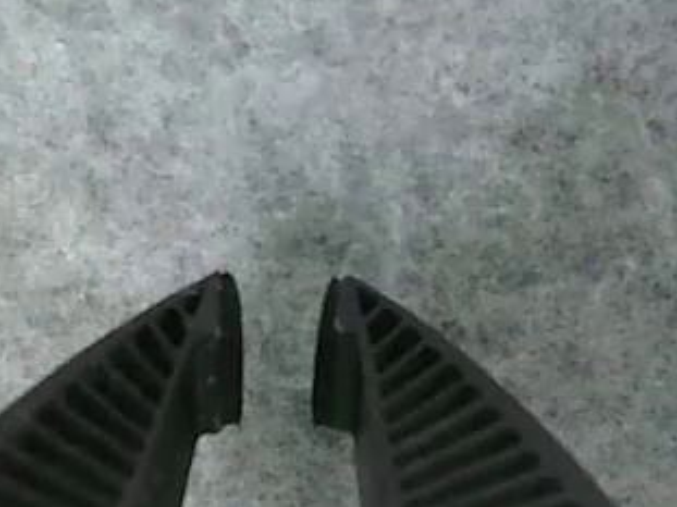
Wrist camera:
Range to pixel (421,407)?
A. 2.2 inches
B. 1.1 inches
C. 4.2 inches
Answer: C.
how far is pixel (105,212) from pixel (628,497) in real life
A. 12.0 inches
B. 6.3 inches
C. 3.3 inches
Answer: C.
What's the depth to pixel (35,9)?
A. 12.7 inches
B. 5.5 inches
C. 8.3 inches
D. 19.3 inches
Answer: B.
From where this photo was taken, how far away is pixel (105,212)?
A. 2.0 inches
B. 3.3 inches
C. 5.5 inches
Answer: C.
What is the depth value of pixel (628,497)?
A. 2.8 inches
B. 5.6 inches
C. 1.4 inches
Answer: B.
